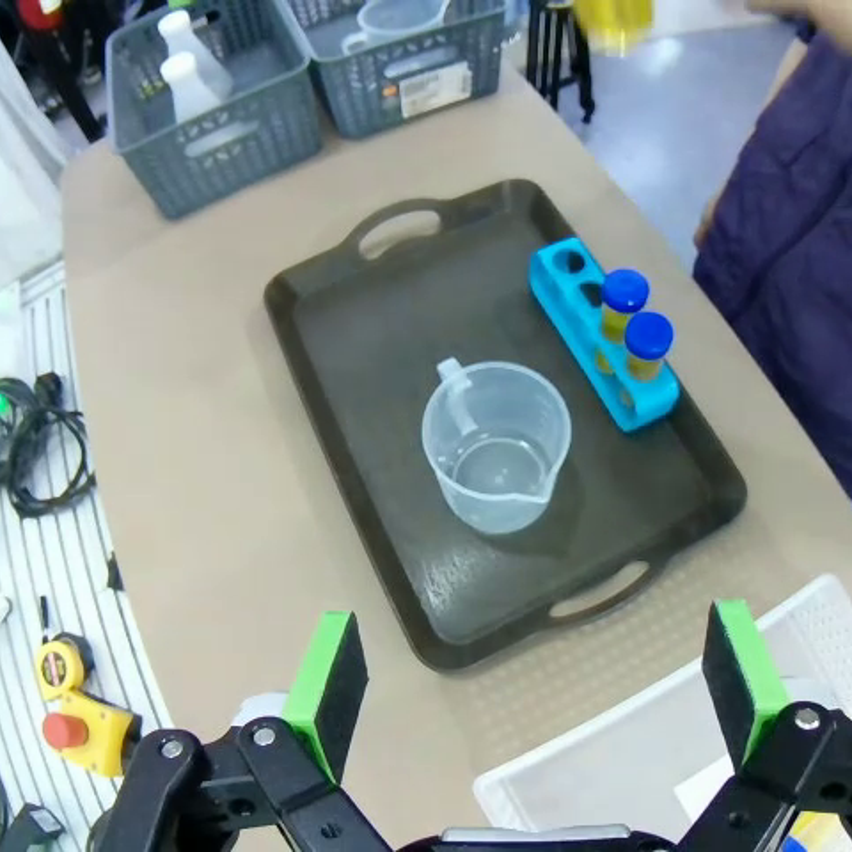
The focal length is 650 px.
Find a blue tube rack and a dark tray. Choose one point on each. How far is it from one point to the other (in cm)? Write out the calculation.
Blue tube rack: pixel (565, 274), depth ≈ 52.5 cm
Dark tray: pixel (364, 327), depth ≈ 56.8 cm
Gap in the image plane ≈ 18.3 cm
Depth gap = 56.8 − 52.5 = 4.3 cm
Total distance = √(gap in the image plane² + depth gap²) = √(18.3² + 4.3²) = 18.8 cm
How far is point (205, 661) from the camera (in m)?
0.459
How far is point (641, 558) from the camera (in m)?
0.493
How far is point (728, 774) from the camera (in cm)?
43.5
